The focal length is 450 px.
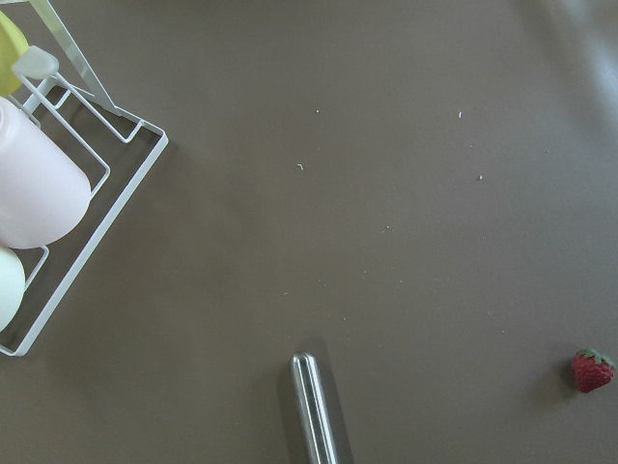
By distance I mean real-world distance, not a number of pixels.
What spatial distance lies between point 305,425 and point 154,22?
42.1 cm

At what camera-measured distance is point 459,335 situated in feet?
1.297

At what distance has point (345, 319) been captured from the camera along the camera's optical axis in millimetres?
393

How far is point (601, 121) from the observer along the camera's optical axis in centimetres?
47.2

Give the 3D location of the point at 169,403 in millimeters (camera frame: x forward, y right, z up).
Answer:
(363, -113, -136)

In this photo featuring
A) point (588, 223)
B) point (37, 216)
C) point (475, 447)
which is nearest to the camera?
point (37, 216)

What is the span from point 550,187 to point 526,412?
0.707 feet

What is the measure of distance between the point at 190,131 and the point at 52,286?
185mm

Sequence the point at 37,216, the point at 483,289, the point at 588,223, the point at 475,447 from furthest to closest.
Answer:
the point at 588,223 → the point at 483,289 → the point at 475,447 → the point at 37,216

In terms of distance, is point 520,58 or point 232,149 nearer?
point 232,149

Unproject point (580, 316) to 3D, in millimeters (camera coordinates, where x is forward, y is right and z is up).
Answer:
(408, 247, -75)

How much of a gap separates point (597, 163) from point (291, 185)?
0.314 meters

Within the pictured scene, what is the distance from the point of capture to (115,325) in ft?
1.239

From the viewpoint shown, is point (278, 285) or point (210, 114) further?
point (210, 114)

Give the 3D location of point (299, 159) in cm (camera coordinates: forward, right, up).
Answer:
(43.4, -0.9, 7.2)

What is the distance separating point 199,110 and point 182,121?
1.9 cm

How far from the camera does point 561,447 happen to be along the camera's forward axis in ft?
1.225

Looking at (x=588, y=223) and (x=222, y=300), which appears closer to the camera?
(x=222, y=300)

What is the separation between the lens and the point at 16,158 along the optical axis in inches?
10.14

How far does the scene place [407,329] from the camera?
394 mm

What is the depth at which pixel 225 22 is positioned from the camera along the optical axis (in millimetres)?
476

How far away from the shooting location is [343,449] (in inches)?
14.23

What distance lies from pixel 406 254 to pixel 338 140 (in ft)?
0.427
